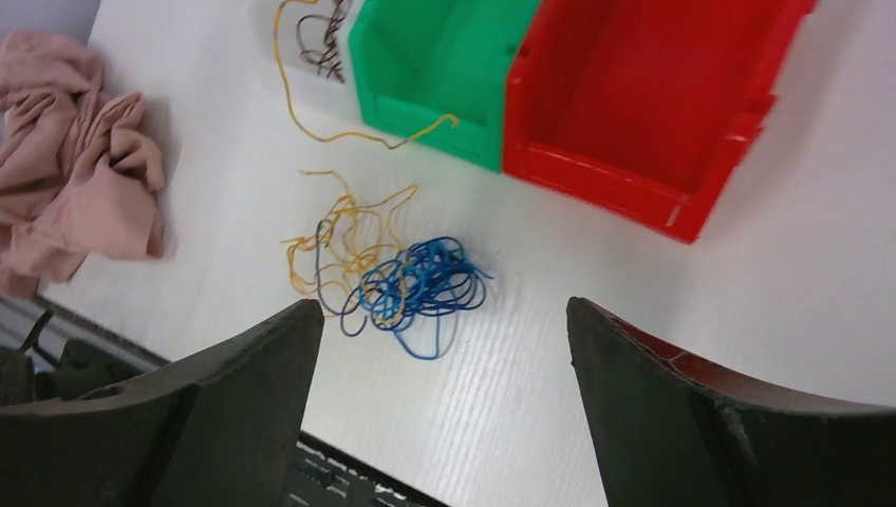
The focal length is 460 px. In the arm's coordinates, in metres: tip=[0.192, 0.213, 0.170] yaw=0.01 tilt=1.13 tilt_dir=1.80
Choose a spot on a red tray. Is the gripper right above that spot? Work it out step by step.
Red tray: at (642, 76)
Where the gripper would land: (550, 326)
Error right in the image ≈ 0.069 m
Error up in the image ≈ 0.157 m
Image right, in the arm's axes = (cos(yaw), sin(yaw)) = (cos(0.01), sin(0.01)) = (1.000, 0.010)
Image up, in the arm's axes = (-sin(yaw), cos(yaw)) = (-0.010, 1.000)
Move = error right * image right + error up * image up = 0.069 * (1.000, 0.010) + 0.157 * (-0.010, 1.000) = (0.067, 0.158) m
Target = tip + move = (0.192, 0.213) + (0.067, 0.158) = (0.259, 0.371) m
Length of the move = sqrt(0.067^2 + 0.158^2) = 0.172 m
Lined up (within 0.02 m)? 0.172 >= 0.02, so no
